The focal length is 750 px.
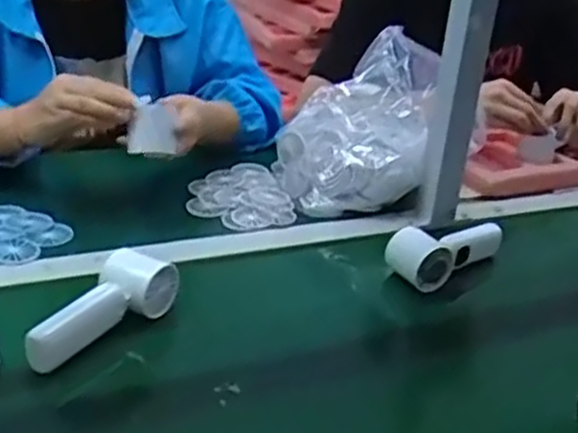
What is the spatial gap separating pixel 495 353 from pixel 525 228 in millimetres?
184

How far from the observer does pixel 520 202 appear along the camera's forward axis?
40.34 inches

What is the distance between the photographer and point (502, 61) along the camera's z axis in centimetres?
135.9

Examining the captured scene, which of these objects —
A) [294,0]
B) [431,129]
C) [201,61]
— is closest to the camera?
[431,129]

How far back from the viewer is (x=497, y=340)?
1.046 m

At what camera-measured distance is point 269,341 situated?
2.962ft

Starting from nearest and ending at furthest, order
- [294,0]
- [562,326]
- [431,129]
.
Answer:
[431,129] < [562,326] < [294,0]

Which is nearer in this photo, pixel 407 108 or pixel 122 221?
pixel 407 108

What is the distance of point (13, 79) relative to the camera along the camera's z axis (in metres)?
1.041

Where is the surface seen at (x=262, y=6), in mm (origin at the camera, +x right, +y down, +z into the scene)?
(-67, -530, 1898)

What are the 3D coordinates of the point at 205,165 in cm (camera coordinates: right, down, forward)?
(-11.7, -7.2, 106.2)

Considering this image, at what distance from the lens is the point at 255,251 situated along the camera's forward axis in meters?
0.886

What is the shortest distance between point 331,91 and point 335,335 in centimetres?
34.3

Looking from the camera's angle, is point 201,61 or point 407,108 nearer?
point 407,108

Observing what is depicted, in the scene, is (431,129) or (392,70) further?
(392,70)

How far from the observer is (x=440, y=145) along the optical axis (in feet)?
2.923

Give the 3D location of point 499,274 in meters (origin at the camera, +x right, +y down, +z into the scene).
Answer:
(0.296, 0.082, 1.045)

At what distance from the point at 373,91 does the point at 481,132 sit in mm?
165

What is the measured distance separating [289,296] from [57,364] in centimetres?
33.3

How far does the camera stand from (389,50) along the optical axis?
1012 millimetres

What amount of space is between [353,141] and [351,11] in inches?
15.67

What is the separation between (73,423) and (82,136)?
42.6 cm

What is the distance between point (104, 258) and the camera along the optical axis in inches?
30.13
